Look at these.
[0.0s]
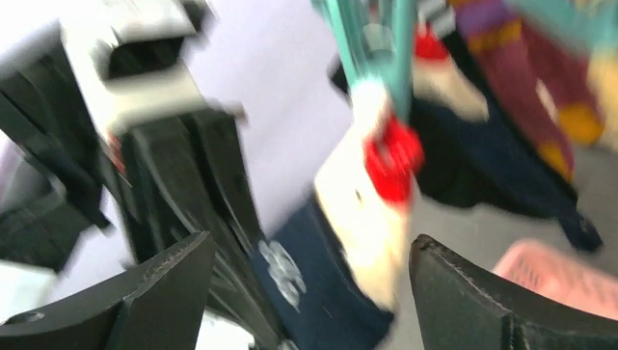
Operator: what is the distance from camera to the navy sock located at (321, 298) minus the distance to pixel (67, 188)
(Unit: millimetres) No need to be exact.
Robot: -98
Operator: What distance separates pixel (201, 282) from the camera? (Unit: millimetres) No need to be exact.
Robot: 135
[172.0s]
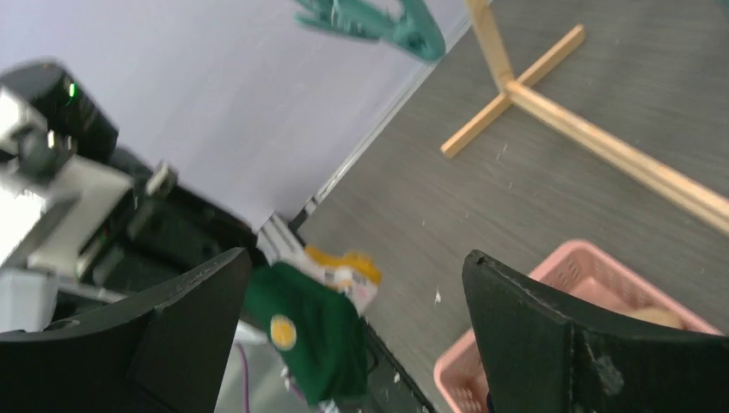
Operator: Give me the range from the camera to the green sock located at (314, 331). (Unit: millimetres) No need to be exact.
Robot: 215
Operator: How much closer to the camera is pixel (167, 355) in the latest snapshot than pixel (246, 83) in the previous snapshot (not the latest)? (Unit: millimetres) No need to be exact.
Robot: 606
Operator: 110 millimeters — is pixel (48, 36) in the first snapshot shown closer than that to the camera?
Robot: no
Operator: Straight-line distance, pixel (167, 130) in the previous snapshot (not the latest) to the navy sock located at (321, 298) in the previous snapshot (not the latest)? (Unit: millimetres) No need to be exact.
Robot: 108
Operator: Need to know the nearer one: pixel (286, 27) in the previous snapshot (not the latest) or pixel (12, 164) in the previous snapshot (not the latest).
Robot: pixel (12, 164) in the previous snapshot (not the latest)
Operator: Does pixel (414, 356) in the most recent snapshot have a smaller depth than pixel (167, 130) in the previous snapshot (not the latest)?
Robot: no
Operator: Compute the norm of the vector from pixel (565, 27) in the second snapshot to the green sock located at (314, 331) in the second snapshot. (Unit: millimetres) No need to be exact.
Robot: 633
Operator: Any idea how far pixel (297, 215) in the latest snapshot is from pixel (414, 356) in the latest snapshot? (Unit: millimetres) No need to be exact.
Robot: 385
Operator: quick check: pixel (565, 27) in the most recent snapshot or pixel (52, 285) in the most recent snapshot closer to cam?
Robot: pixel (52, 285) in the most recent snapshot
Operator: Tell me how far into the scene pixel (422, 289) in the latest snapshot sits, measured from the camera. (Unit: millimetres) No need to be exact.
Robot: 532
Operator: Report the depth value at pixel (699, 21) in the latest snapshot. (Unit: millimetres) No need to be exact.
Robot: 478
